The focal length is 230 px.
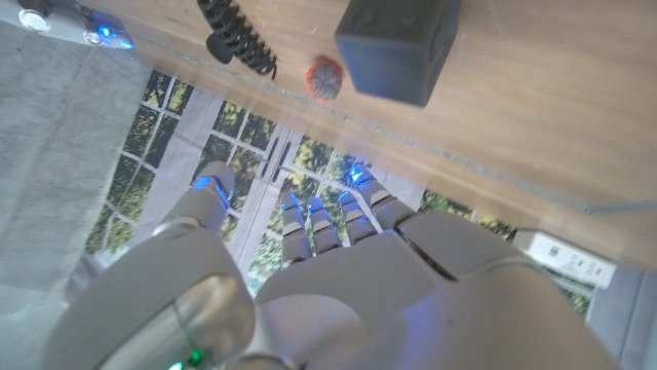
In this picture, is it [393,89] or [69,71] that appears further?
[69,71]

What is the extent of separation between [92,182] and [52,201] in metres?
0.116

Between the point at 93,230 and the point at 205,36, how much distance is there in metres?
0.944

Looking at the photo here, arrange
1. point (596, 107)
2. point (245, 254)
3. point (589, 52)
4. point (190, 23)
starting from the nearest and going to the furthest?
point (589, 52), point (596, 107), point (190, 23), point (245, 254)

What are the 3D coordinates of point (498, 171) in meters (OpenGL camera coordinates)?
(0.239, 0.024, -0.314)

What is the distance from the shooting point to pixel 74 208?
84.4cm

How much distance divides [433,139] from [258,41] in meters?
0.259

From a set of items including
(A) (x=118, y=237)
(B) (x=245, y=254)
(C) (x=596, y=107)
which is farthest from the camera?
(A) (x=118, y=237)

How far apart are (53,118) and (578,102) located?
118.7cm

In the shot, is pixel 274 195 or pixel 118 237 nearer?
pixel 274 195

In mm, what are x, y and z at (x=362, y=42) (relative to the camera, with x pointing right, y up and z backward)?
(22, 76, -128)

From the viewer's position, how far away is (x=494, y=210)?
48.0 centimetres

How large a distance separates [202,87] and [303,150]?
1.353 feet

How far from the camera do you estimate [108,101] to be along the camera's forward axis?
2.736ft

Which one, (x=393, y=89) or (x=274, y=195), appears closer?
(x=393, y=89)

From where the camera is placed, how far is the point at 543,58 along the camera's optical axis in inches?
5.76

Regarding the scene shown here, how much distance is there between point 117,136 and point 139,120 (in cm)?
9.3

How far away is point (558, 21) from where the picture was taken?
12.5cm

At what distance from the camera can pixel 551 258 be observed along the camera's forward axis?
0.473 metres

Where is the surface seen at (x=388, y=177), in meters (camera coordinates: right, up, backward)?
(0.175, 0.032, -0.617)

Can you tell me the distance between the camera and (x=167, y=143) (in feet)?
2.760

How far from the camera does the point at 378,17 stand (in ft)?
0.412

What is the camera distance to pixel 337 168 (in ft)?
2.156
